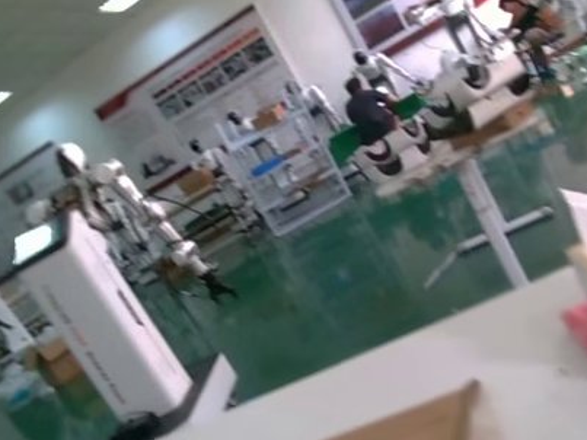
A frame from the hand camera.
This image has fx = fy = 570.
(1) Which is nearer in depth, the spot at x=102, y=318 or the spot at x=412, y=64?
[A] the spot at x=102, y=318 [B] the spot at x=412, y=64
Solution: [A] the spot at x=102, y=318
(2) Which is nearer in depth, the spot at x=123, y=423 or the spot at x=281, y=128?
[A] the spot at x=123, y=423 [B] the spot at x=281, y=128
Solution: [A] the spot at x=123, y=423
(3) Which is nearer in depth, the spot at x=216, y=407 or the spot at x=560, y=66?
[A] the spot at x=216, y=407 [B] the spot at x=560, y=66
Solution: [A] the spot at x=216, y=407
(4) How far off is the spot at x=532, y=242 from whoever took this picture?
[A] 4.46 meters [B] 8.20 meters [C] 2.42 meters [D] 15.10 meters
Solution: [C] 2.42 meters
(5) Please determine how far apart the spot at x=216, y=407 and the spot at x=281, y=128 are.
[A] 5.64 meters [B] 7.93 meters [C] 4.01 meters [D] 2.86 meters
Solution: [C] 4.01 meters
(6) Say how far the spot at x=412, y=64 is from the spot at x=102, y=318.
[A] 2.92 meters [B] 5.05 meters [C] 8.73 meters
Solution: [B] 5.05 meters
